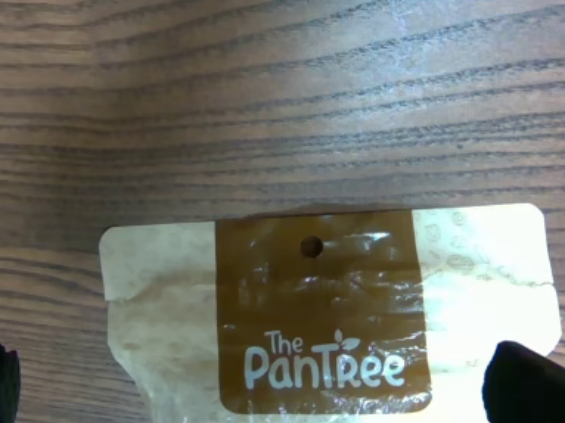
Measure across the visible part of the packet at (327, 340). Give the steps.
Actual size ≈ 16.0 cm
Opposite edges: (112, 352), (560, 329)
Size in the image = √((560 - 112)² + (352 - 329)²) = 449 px
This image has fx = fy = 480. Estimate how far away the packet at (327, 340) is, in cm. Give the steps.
Distance from the camera = focal length · actual size / size in the image = 480 · 16.0 / 449 = 17.1 cm
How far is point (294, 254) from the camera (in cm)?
16.7
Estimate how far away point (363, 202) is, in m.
0.168
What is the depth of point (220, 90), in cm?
16.2
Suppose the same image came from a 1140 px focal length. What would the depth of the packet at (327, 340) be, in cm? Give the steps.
Distance from the camera = focal length · actual size / size in the image = 1140 · 16.0 / 449 = 40.6 cm
